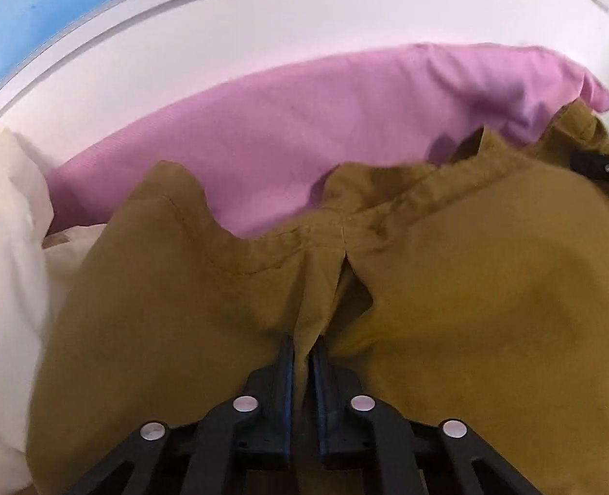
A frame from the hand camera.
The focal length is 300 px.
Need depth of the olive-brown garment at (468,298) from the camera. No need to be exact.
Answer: The camera is 12cm from the olive-brown garment at (468,298).
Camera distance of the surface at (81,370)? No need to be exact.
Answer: 8cm or so.
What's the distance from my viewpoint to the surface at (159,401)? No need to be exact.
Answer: Depth: 9cm.
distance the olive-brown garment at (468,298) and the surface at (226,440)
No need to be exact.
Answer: Straight line: 11cm.
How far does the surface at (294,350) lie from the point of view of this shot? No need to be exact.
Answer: 10cm or so.
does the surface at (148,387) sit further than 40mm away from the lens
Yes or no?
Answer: Yes
